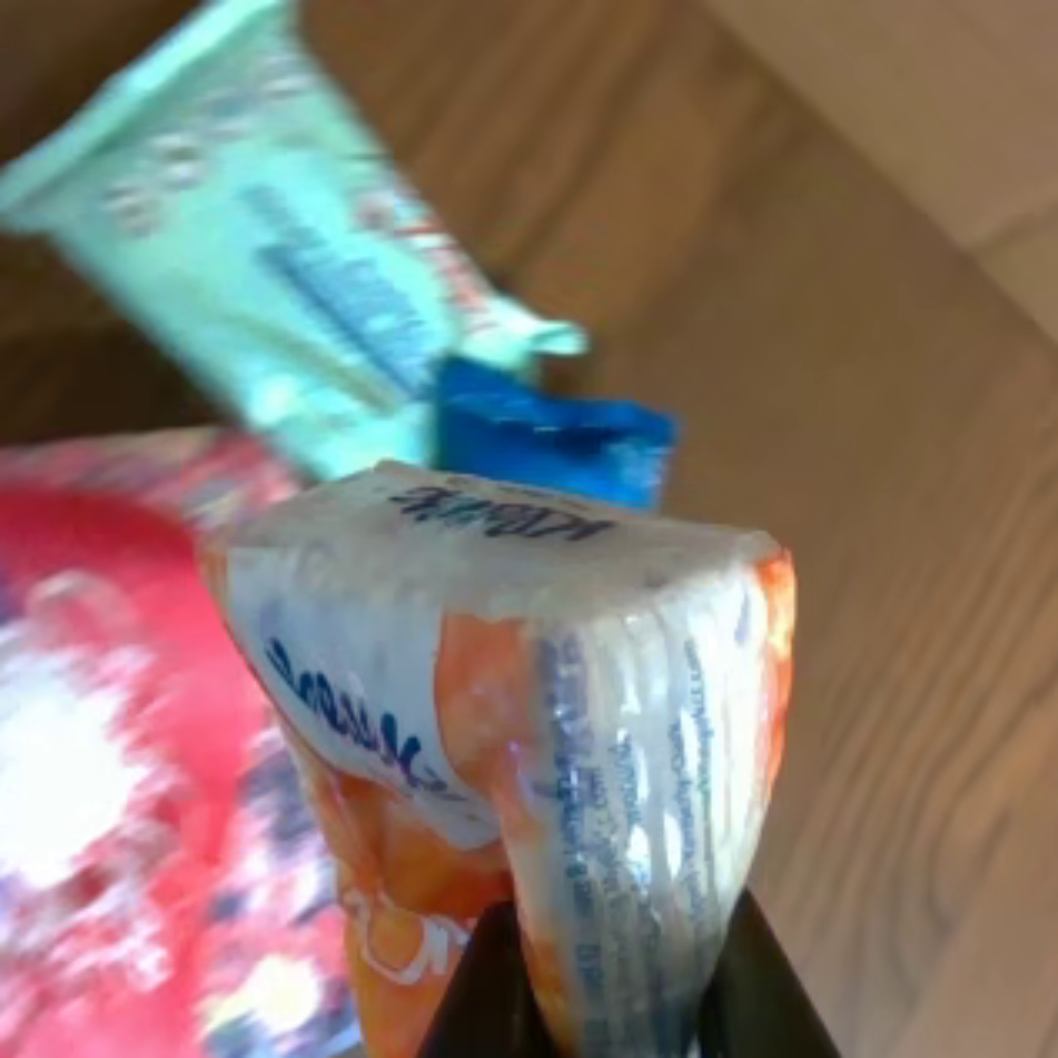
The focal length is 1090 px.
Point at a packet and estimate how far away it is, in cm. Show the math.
Position in the image: (218, 195)
Opposite edges: (114, 82), (429, 445)
Size in pixels = sqrt((429 - 114)^2 + (445 - 82)^2) = 481 px
Real size: about 11.6 cm
Distance = focal length * real size / size in pixels = 1090 * 11.6 / 481 = 26.3 cm
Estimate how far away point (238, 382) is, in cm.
26.4
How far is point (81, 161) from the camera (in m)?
0.26
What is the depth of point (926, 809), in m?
0.34
